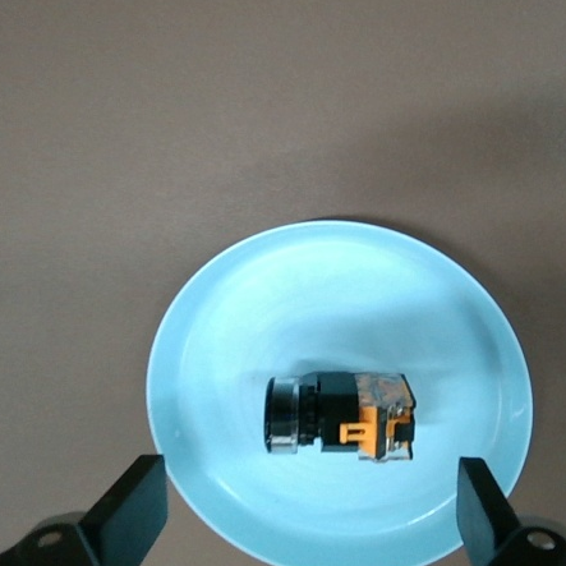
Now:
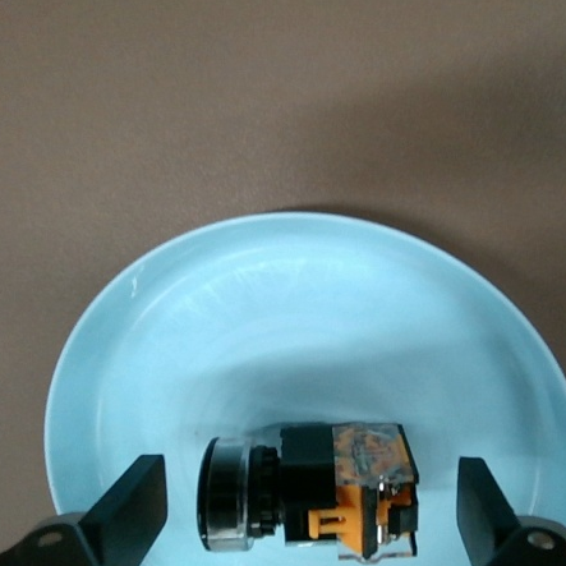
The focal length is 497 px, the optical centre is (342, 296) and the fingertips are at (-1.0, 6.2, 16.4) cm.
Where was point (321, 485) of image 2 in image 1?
[349, 408]
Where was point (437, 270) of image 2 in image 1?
[434, 264]
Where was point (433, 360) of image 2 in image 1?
[428, 327]
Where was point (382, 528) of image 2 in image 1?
[390, 439]
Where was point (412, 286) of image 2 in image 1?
[415, 274]
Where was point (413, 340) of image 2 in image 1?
[414, 312]
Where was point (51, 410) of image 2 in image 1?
[153, 357]
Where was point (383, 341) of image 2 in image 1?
[392, 311]
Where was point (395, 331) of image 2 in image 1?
[401, 305]
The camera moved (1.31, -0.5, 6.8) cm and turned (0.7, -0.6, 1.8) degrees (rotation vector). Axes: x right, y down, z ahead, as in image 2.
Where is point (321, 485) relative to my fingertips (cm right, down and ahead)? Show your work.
Match in image 1: (349, 408)
Lens distortion: small
Corrected for the turn = (349, 408) rotated by (-0.7, 0.6, -1.8) degrees = (358, 414)
Parallax in y = 414 - 485 = -71 px
Pixels from centre = 414 - 296 = 118 px
Depth = (focal length × move down - pixels from centre × move ahead) / parallax = (497 × (-0.5) - 118 × 6.8) / (-71) = (-248.5 - 802.4) / (-71) = -1050.9 / (-71) = 14.8 cm
Right of the camera = (x - centre x) × depth / focal length = (321 - 342) × 14.8 / 497 = -0.6 cm
Down from the camera = (y - centre y) × depth / focal length = (485 - 296) × 14.8 / 497 = 5.6 cm
Offset = (right, down, depth) - fingertips = (-0.6, 5.6, 14.8) - (-1.0, 6.2, 16.4) = (0.4, -0.6, -1.6) cm
Is that point where the fingertips would close? yes
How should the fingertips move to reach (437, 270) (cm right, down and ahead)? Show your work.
Match in image 1: (434, 264)
Lens distortion: small
Corrected for the turn = (434, 264) rotated by (-0.7, 0.6, -1.8) degrees = (438, 267)
Parallax in y = 267 - 270 = -3 px, too small to triangulate
Depth ≈ 14.8 cm
Right of the camera = (x - centre x) × depth / focal length = (437 - 342) × 14.8 / 497 = 2.8 cm
Down from the camera = (y - centre y) × depth / focal length = (270 - 296) × 14.8 / 497 = -0.8 cm
Offset = (right, down, depth) - fingertips = (2.8, -0.8, 14.8) - (-1.0, 6.2, 16.4) = (3.8, -7.0, -1.6) cm
Is that point where the fingertips would close? no
